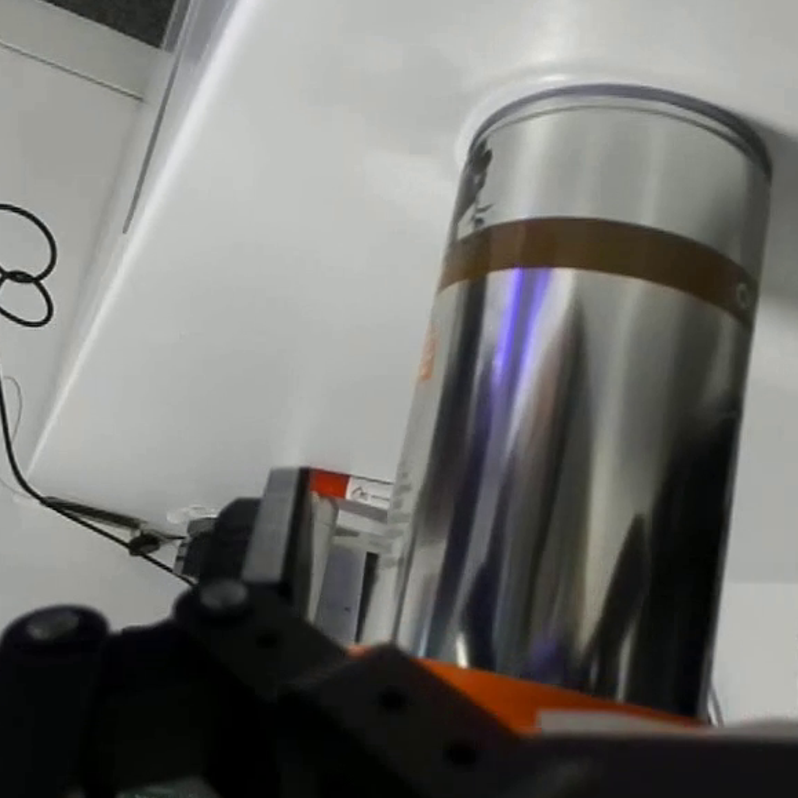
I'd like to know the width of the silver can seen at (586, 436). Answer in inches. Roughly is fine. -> about 3 in
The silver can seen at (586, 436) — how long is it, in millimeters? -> about 125 mm
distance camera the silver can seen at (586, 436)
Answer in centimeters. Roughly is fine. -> about 18 cm
